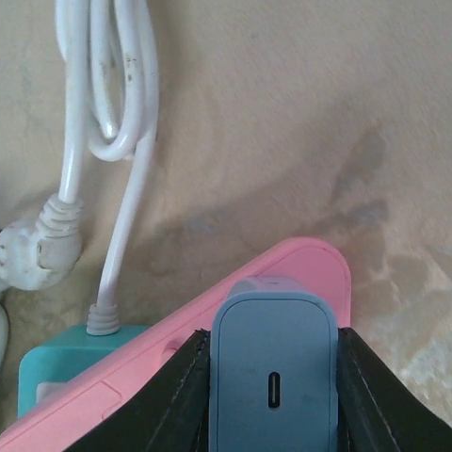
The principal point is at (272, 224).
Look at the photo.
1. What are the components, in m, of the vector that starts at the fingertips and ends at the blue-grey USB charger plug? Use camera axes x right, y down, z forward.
(-0.001, 0.000, -0.016)
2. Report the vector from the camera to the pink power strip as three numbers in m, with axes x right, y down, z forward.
(0.008, 0.016, 0.130)
